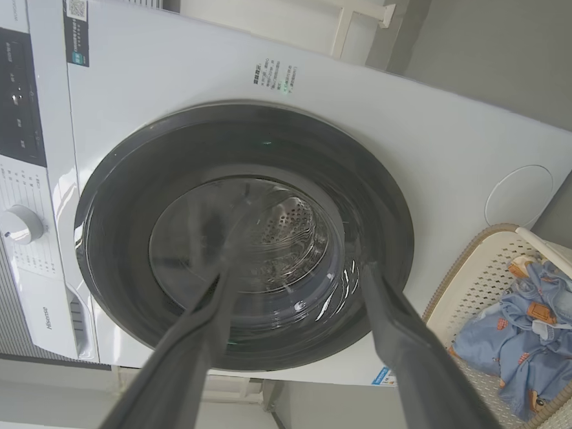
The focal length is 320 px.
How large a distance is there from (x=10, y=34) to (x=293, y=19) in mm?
941

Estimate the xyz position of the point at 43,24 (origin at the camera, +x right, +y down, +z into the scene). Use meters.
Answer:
(-0.250, -0.196, 0.322)

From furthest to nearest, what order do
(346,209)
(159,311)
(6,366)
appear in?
(6,366) > (159,311) > (346,209)

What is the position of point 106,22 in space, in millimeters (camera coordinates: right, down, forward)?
(-185, -198, 325)

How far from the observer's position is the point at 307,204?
1.538 ft

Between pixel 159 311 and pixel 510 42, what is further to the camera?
pixel 510 42

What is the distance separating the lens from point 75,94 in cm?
35.6

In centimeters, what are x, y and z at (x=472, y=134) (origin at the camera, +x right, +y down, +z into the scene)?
(24.4, -10.5, 41.1)

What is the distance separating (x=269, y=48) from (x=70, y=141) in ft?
0.85

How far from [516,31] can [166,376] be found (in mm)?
837

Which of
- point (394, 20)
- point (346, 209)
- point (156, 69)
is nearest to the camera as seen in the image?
point (156, 69)

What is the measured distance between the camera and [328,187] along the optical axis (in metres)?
0.40

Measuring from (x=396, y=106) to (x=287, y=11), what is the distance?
2.888 ft

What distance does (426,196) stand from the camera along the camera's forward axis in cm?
45.1

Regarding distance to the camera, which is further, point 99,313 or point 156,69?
point 99,313

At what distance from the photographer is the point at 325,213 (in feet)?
1.46

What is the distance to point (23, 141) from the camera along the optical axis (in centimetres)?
37.7

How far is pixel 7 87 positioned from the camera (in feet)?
1.14

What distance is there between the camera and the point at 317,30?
109.6 cm

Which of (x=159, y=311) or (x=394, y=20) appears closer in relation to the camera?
(x=159, y=311)

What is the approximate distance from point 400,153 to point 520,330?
1.001ft

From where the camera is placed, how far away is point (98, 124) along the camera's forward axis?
372 mm

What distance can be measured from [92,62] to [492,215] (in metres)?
0.56
